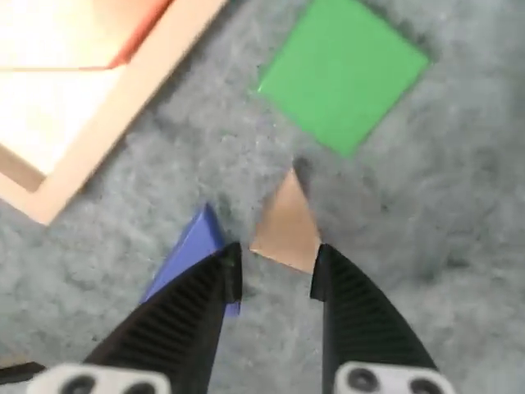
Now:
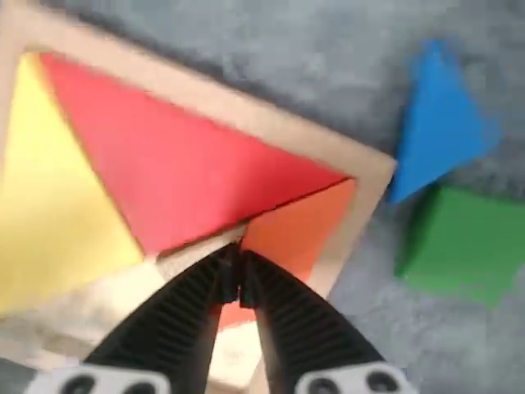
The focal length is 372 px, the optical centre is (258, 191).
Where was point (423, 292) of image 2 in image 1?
[279, 129]
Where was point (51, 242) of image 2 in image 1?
out of view
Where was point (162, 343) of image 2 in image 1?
on the gripper
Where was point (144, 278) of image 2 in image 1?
out of view
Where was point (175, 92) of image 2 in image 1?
out of view
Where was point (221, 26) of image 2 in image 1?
out of view
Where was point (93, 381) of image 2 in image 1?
on the gripper
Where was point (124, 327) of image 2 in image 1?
on the gripper
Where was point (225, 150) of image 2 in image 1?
out of view
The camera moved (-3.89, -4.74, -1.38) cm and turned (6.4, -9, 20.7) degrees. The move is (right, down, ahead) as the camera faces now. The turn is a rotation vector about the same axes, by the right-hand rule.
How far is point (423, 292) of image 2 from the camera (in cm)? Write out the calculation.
Match in image 1: (279, 129)
Lens distortion: small
Corrected for the turn = (279, 129) rotated by (-6.4, 9, -20.7) degrees = (321, 156)
Shift in y = 156 - 292 = -136 px
Pixels from centre = 156 - 191 = -35 px
Depth = (focal length * move down - pixels from centre * move ahead) / shift = (372 * (-4.74) - (-35) * (-1.38)) / (-136) = (-1763.28 - 48.3) / (-136) = -1811.58 / (-136) = 13.3 cm
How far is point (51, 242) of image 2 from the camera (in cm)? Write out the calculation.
Match in image 1: out of view, so can't triangulate
Depth: about 11.9 cm
